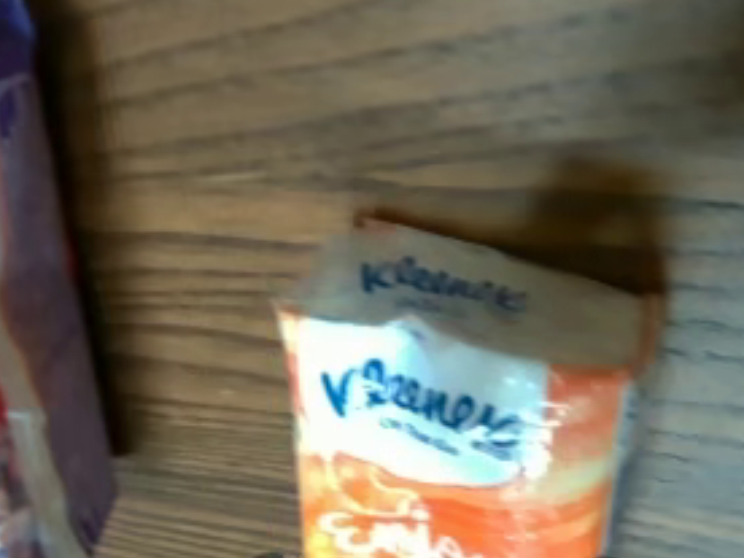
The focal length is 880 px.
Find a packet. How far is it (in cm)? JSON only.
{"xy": [467, 354], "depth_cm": 11.7}
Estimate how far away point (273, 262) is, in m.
0.160
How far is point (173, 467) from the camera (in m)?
0.205
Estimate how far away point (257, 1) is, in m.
0.133
